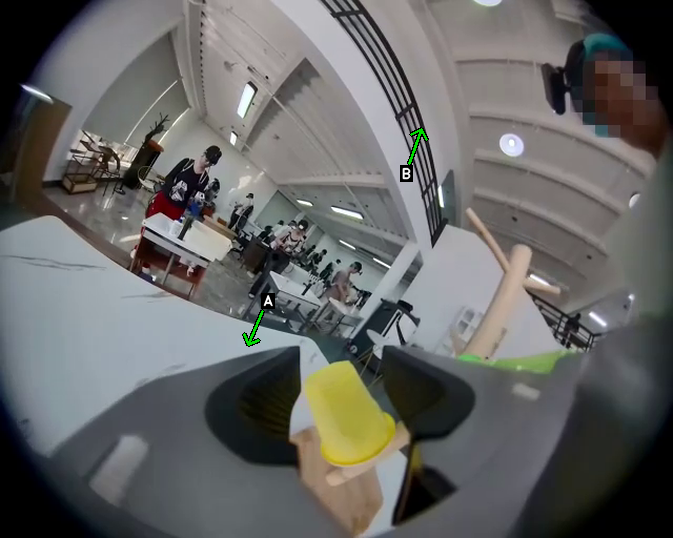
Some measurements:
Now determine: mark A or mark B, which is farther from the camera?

Mark B

